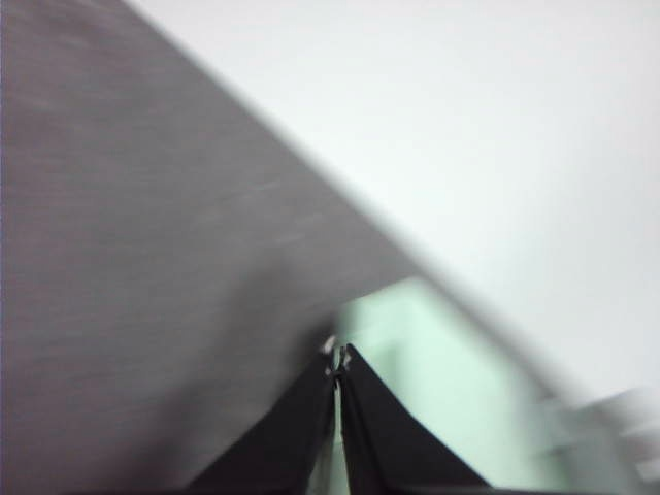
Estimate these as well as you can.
As for the point at (611, 226) and the point at (164, 22), the farther away is the point at (611, 226).
As for the point at (152, 21) and the point at (393, 357), the farther away is the point at (152, 21).
As for the point at (165, 374) and the point at (134, 252), the farther away is the point at (134, 252).
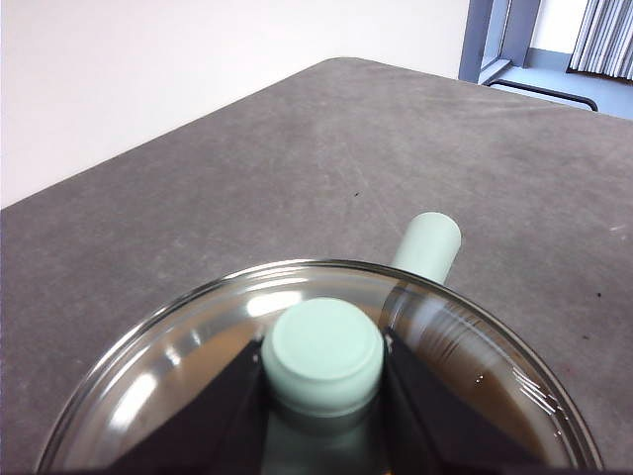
As for the point at (136, 287) and the point at (267, 447), the farther away is the point at (136, 287).
As for the point at (469, 200) and the point at (487, 346), the farther away is the point at (469, 200).
As for the point at (482, 407) and the point at (90, 180), the farther away is the point at (90, 180).
